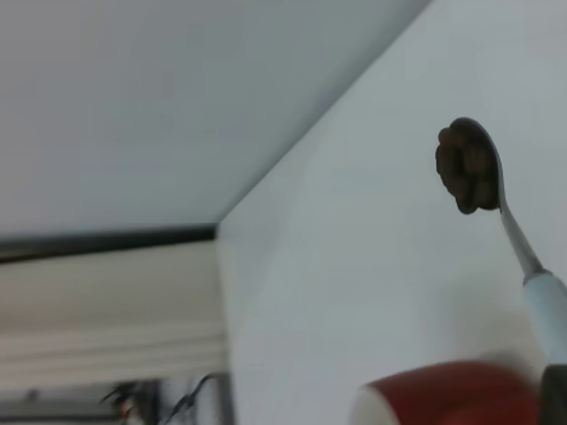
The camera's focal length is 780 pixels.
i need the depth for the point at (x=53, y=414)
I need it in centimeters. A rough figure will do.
Estimated at 184cm.
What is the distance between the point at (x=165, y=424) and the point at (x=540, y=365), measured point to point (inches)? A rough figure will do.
Approximately 60in.
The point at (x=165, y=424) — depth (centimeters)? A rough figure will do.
183cm or so.
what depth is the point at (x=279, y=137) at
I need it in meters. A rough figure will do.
I'd say 0.73m.
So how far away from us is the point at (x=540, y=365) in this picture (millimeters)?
I'd say 406mm.
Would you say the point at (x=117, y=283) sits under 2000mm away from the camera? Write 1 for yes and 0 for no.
1
